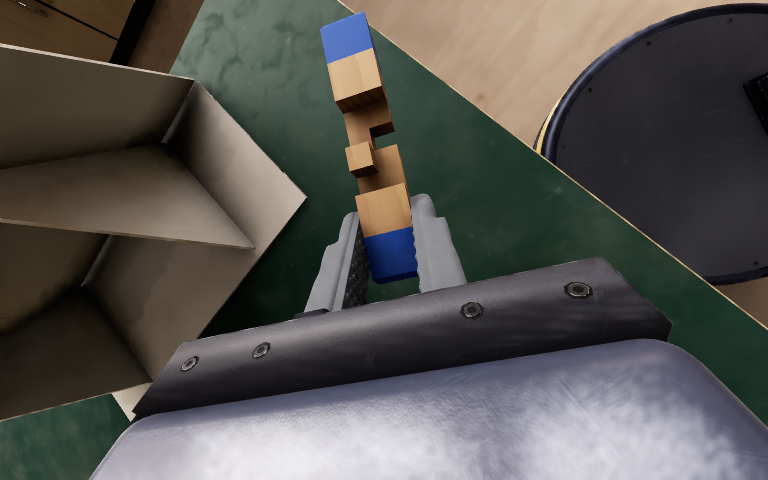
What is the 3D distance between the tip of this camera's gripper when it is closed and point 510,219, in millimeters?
124

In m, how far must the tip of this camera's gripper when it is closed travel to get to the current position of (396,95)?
0.151

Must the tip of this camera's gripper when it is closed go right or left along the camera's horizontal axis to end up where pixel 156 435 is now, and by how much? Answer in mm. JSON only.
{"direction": "left", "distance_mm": 49}

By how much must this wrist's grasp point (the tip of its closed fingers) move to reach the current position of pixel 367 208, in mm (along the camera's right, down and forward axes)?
(-12, -4, -14)

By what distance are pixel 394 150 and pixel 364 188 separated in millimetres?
26

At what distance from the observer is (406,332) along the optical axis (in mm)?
60

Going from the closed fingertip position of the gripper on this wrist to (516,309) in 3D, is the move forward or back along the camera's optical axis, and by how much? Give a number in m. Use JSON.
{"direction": "back", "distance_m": 0.099}

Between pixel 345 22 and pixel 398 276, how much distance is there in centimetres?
13.7

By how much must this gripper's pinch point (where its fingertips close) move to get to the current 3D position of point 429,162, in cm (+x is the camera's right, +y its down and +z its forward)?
(3.6, -5.6, 9.1)

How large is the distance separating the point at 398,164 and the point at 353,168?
0.025 meters

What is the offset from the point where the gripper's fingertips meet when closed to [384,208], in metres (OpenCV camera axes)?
(-0.003, -0.004, -0.016)

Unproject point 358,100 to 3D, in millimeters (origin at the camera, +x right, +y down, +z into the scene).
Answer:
(-14, -75, 153)

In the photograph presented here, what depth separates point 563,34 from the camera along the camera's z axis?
861mm

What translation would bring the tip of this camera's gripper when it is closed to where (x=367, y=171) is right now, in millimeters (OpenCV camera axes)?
(-12, -25, -5)

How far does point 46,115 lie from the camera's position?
0.621ft

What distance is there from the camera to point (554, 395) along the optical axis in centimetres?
4.2

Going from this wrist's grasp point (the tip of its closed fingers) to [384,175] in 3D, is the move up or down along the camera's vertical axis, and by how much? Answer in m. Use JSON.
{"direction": "up", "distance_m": 0.024}

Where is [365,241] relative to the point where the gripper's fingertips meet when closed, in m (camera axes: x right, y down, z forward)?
(-0.013, 0.012, -0.015)

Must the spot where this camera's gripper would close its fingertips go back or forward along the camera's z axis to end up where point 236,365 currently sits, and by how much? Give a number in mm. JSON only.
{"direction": "back", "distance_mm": 88}

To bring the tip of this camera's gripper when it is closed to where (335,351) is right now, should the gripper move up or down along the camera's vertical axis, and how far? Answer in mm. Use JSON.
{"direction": "down", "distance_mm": 36}
